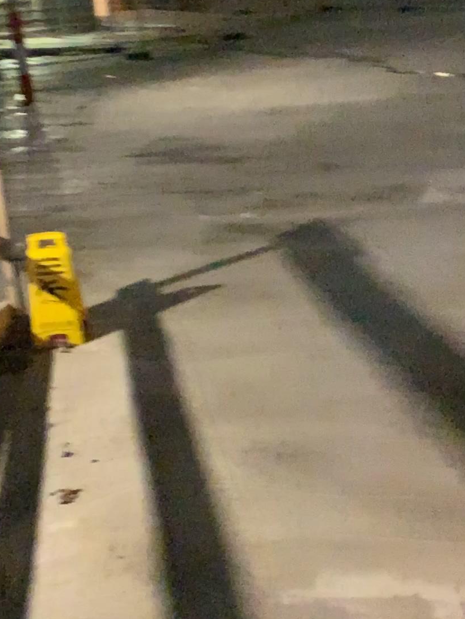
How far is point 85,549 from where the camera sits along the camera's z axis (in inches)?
134

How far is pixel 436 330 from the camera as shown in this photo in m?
4.82

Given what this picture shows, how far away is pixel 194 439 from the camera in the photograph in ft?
13.3

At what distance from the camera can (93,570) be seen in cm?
328

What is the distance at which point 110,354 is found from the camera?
4.86 m

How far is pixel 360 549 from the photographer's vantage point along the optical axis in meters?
3.27

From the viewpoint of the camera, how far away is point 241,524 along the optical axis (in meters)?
3.46

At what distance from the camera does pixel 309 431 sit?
158 inches
